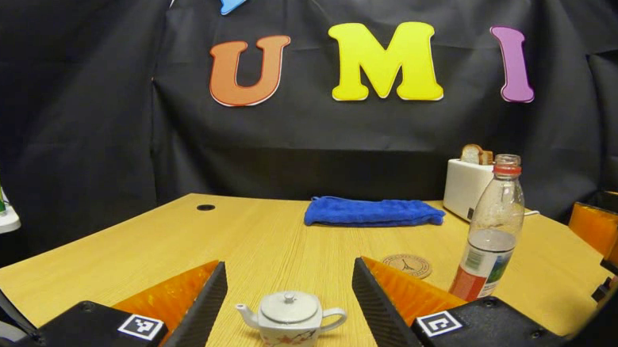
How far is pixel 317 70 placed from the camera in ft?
2.409

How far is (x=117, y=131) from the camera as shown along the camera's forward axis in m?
0.730

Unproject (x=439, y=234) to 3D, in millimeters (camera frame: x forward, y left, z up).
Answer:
(486, -284, -154)

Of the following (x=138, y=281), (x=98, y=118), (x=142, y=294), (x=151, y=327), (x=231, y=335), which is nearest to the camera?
(x=151, y=327)

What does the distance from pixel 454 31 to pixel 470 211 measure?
628 mm

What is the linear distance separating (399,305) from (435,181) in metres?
0.700

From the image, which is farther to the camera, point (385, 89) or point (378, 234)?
point (385, 89)

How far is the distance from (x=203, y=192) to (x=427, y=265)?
31.25 inches

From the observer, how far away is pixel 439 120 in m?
0.663

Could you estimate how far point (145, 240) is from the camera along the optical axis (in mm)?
420

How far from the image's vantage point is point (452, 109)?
25.45 inches

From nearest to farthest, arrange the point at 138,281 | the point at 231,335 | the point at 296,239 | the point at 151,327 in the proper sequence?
the point at 151,327 < the point at 231,335 < the point at 138,281 < the point at 296,239

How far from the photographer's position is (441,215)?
0.544 m

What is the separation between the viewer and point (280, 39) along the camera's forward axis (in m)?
0.756

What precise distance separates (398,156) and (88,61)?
1.147m

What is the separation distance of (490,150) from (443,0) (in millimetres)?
599

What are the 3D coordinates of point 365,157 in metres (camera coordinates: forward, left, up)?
(0.734, -0.167, 0.053)

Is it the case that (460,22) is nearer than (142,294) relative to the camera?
No

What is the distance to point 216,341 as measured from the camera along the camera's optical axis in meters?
0.201

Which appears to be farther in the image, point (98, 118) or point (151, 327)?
point (98, 118)

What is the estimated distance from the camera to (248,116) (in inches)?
31.51

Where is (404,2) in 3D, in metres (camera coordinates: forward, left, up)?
(0.623, -0.340, 0.643)

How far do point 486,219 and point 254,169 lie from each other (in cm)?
72.4
